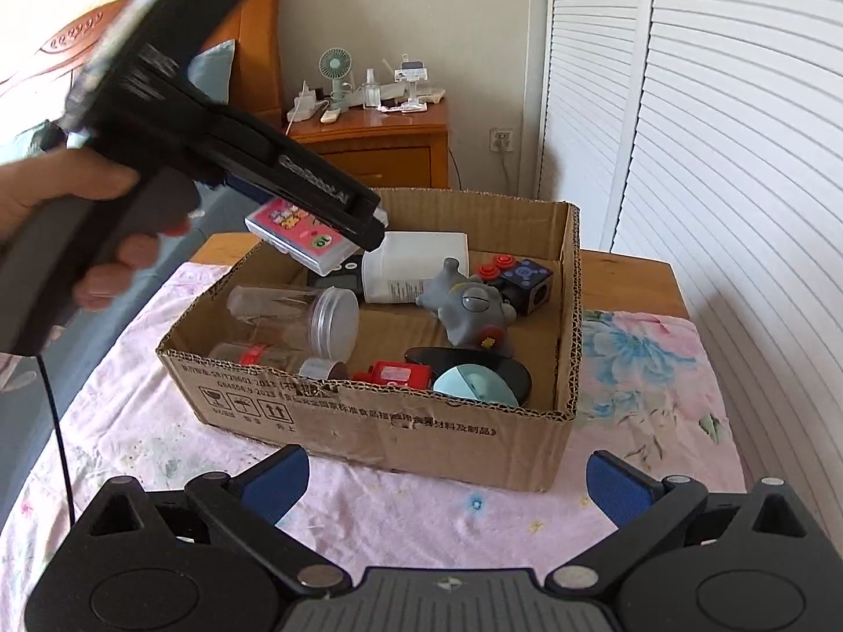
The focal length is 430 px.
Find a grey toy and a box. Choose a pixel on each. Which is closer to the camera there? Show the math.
Grey toy: at (475, 316), depth: about 26.8 cm
Box: at (375, 425), depth: about 22.3 cm
Comparison: 22.3 < 26.8
Closer to the camera: box
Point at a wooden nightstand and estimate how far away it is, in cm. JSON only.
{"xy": [381, 148], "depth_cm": 103.1}
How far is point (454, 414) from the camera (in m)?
0.201
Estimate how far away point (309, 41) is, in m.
1.085
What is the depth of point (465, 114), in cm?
133.0
